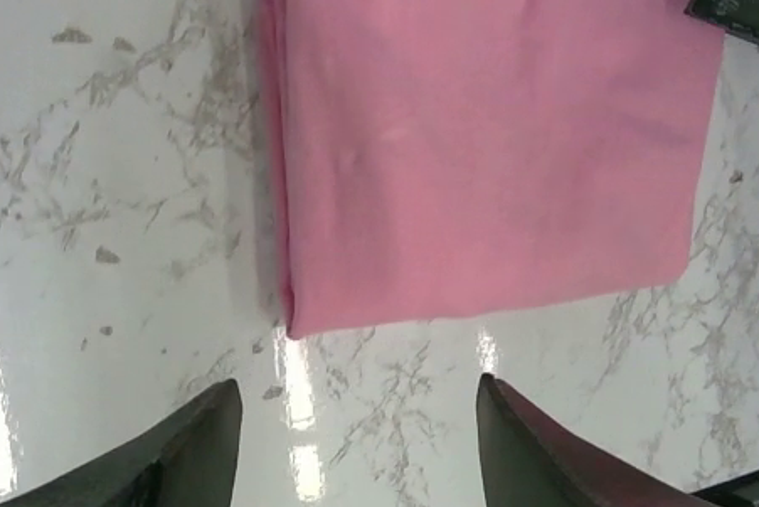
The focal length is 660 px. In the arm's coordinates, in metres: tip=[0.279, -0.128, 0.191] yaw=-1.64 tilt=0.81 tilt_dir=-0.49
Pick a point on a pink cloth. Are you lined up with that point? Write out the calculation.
Pink cloth: at (490, 71)
Spot straight below the gripper: (210, 292)
Error right in the picture: about 0.130 m
Error up in the picture: about 0.103 m
Picture right, in the arm's axes = (cos(yaw), sin(yaw)) = (cos(-1.64), sin(-1.64)) = (-0.069, -0.998)
Picture up, in the arm's axes = (-sin(yaw), cos(yaw)) = (0.998, -0.069)
Move = error right * picture right + error up * picture up = 0.130 * (-0.069, -0.998) + 0.103 * (0.998, -0.069) = (0.094, -0.137) m
Goal = tip + move = (0.279, -0.128) + (0.094, -0.137) = (0.373, -0.265) m
Length of the move = sqrt(0.094^2 + (-0.137)^2) = 0.166 m
Lined up (within 0.02 m)? 0.166 >= 0.02, so no
